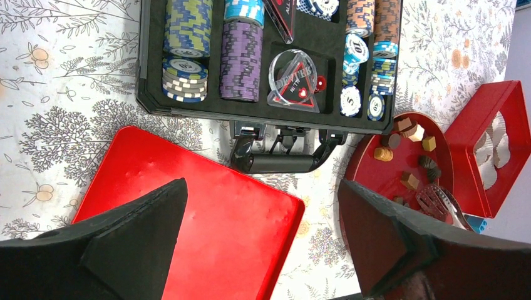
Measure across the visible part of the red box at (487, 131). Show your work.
Actual span ~ 28.1 cm
Edges: (481, 85), (498, 210)
Span in pixels = sqrt((498 - 481)**2 + (210 - 85)**2) = 126 px
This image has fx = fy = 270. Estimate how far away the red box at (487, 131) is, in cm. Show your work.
Depth = focal length * actual span / span in pixels = 270 * 28.1 / 126 = 60.2 cm
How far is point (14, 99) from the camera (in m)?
0.219
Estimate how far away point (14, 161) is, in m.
0.222
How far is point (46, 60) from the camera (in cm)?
22.7
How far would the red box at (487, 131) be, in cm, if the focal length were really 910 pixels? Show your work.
Depth = focal length * actual span / span in pixels = 910 * 28.1 / 126 = 202.9 cm
